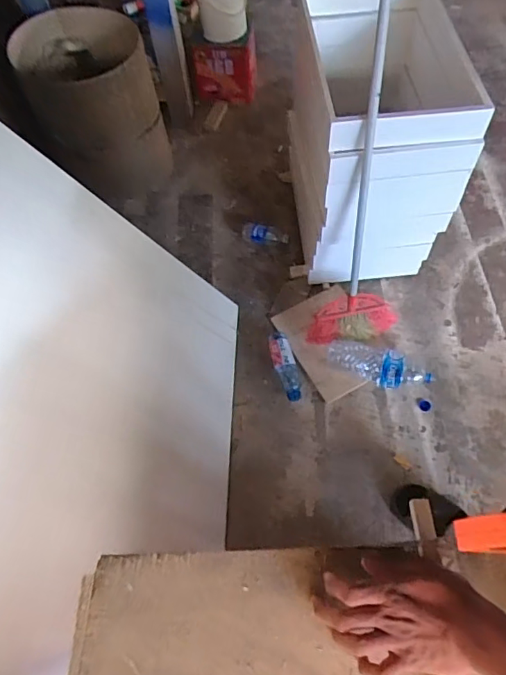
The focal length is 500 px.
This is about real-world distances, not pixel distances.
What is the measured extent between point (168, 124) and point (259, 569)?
173.1 centimetres

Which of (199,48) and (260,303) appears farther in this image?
(199,48)

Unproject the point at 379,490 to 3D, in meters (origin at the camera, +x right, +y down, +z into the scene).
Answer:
(0.334, 0.404, 1.319)

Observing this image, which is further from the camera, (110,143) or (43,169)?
(110,143)

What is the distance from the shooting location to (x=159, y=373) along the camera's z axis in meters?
1.254

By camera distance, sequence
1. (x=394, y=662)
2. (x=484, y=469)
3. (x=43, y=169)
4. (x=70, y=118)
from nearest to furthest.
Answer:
1. (x=394, y=662)
2. (x=43, y=169)
3. (x=484, y=469)
4. (x=70, y=118)

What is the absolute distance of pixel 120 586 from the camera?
0.543m

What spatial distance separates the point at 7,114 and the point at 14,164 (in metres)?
0.695

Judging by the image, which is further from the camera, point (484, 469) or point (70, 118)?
point (70, 118)

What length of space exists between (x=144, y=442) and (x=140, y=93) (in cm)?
103.8

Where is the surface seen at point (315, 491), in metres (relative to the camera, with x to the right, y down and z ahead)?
(0.168, 0.412, 1.341)

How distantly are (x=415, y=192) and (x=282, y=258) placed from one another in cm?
53.4

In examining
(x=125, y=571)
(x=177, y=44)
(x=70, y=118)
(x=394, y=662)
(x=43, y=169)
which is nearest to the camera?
(x=394, y=662)

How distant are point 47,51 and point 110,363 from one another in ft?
3.613

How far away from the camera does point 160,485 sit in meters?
1.167

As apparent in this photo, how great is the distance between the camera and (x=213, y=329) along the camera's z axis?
144.1cm

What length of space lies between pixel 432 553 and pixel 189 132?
5.855 ft

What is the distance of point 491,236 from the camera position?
167.1 centimetres

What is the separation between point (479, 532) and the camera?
1.224 ft

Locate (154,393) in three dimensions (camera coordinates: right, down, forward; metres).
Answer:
(-0.240, 0.136, 1.224)

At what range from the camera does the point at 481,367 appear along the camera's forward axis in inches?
57.09

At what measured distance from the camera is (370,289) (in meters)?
1.624

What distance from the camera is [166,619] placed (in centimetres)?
52.9
